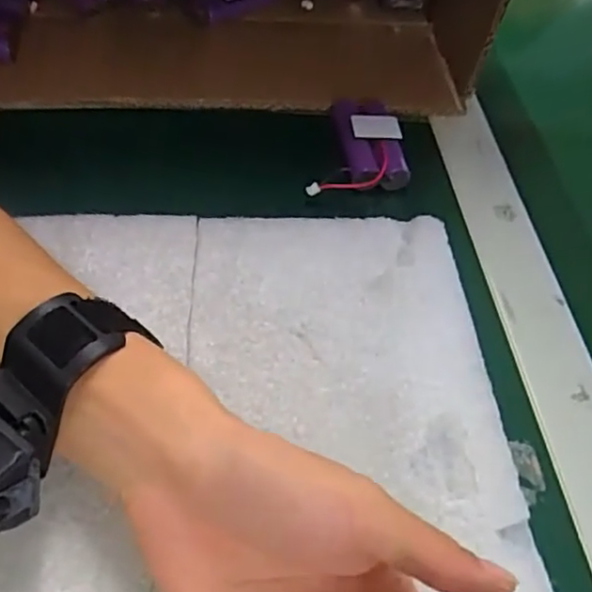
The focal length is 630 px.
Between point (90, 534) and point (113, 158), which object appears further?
point (113, 158)

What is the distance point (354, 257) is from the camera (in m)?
0.35

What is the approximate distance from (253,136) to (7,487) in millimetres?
287

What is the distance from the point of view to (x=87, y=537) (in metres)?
0.24

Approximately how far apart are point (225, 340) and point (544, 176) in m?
0.30

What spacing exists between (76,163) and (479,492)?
325mm

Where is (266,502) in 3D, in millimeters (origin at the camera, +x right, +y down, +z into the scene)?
(-11, 63, 194)

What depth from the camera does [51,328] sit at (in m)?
0.23

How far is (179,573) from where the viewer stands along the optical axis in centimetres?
20.9

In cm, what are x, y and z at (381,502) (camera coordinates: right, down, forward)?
(2.5, 6.4, 20.2)

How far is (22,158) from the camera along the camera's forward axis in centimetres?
41.3

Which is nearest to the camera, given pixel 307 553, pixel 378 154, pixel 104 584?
pixel 307 553

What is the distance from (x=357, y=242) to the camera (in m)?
0.36

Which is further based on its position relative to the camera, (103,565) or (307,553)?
(103,565)

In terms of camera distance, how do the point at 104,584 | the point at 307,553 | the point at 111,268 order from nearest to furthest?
the point at 307,553 < the point at 104,584 < the point at 111,268

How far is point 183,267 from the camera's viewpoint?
326 mm

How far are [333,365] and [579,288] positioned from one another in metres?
0.28

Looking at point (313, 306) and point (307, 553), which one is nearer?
point (307, 553)

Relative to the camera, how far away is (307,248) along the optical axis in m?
0.35

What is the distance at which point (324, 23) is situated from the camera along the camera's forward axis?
481 millimetres

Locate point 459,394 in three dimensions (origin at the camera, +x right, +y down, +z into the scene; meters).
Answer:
(0.075, 0.046, 0.309)

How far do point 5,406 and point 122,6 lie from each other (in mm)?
343

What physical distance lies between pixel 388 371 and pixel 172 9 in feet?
1.05
